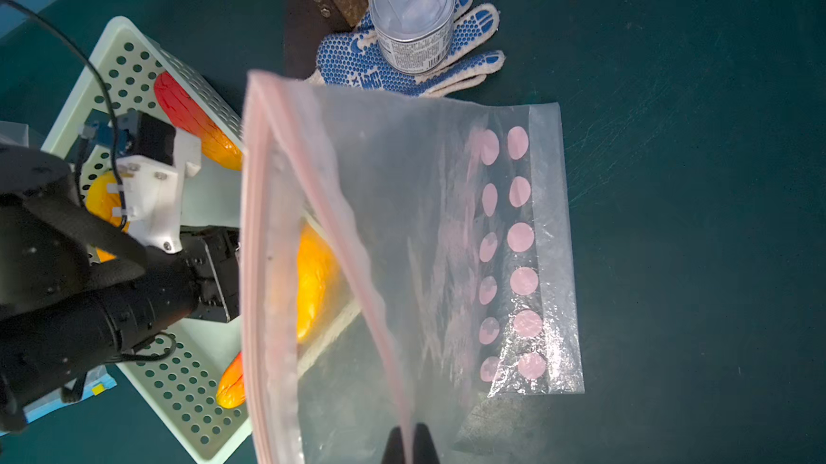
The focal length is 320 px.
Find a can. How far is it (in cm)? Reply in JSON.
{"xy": [413, 40], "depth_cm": 26.1}
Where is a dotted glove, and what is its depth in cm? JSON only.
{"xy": [352, 64], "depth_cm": 31.7}
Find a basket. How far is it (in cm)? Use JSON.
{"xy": [178, 383], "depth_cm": 36.4}
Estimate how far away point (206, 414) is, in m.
0.361
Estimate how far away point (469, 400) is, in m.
0.338
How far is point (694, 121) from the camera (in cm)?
28.3
